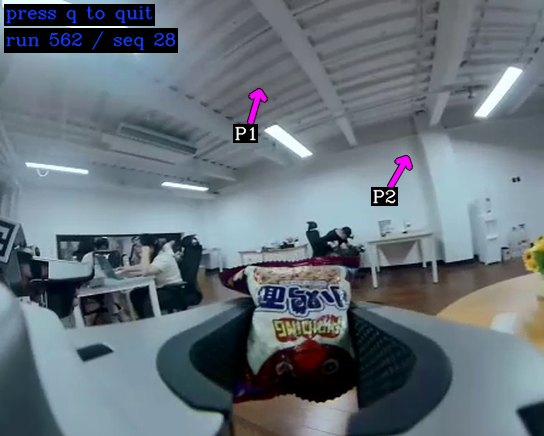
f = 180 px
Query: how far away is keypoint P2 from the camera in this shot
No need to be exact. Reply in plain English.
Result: Depth: 2.8 meters.
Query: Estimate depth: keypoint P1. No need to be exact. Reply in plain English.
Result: Maybe 2.2 meters.
